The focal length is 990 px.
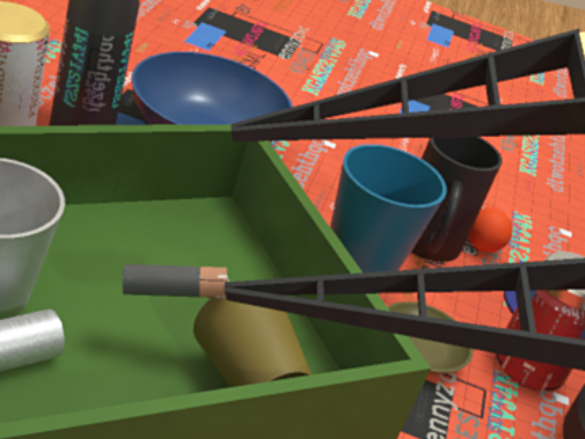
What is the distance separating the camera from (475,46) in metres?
1.36

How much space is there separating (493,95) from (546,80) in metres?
1.04

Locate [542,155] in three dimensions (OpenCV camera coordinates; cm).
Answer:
(28.9, -7.4, 114.2)

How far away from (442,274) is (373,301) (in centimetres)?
41.3

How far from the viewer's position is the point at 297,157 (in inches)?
38.97

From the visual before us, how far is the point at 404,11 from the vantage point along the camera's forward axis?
1.39 meters

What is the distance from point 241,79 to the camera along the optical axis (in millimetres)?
1018

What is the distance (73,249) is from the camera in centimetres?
78.0

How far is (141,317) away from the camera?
2.424 ft

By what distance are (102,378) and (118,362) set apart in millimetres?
20

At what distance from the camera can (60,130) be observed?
30.64 inches

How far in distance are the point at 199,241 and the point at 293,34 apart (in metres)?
0.47

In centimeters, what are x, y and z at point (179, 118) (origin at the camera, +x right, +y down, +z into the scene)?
(-11.2, -10.0, 98.2)

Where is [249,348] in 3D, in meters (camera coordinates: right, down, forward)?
(-0.028, 0.086, 0.662)

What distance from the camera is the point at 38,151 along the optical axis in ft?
2.55

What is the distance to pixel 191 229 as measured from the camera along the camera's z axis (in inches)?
33.17
